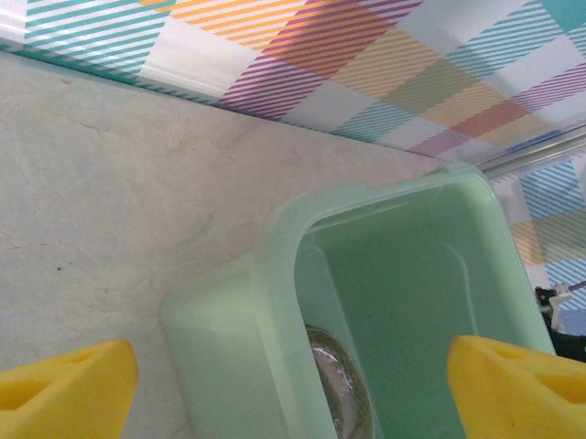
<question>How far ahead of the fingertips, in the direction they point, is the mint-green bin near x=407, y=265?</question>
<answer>approximately 8.9 inches</answer>
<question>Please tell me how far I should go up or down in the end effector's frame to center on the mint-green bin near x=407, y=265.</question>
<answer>down 4.7 inches</answer>
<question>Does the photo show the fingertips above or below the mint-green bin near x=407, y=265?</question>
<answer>below</answer>
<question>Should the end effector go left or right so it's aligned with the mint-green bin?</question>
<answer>right</answer>
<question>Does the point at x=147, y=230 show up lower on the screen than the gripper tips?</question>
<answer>no</answer>
